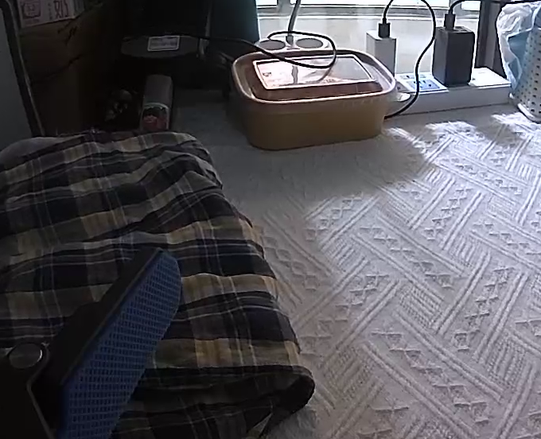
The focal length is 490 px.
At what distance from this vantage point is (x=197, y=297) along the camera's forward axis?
250 mm

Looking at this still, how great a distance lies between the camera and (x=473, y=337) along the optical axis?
10.80 inches

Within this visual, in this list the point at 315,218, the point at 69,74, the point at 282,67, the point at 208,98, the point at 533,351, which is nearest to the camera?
the point at 533,351

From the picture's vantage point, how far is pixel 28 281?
24.5cm

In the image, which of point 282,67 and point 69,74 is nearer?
point 69,74

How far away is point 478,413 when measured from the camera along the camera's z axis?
232 millimetres

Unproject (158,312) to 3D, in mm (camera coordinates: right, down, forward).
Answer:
(-27, 22, 112)

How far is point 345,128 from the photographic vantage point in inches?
18.76

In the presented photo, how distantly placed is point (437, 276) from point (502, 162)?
0.18 m

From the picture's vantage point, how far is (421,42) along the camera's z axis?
1.832 ft

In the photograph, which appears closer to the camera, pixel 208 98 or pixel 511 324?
pixel 511 324

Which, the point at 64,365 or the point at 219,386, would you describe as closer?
the point at 64,365

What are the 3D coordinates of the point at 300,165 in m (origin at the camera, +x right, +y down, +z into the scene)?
(0.028, -0.050, 0.454)

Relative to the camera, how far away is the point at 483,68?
0.63m

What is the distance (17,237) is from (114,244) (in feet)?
0.25

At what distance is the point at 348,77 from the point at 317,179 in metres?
0.12

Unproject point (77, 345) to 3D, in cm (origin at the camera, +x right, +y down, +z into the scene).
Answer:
(-3.7, 2.5, 8.5)

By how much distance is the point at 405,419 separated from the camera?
9.38 inches

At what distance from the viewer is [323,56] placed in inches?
20.26

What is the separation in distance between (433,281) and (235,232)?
13.9 cm

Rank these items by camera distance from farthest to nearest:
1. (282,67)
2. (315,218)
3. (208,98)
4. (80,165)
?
(208,98) → (282,67) → (315,218) → (80,165)

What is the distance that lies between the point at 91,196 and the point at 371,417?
214 millimetres

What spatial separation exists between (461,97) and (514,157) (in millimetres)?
128
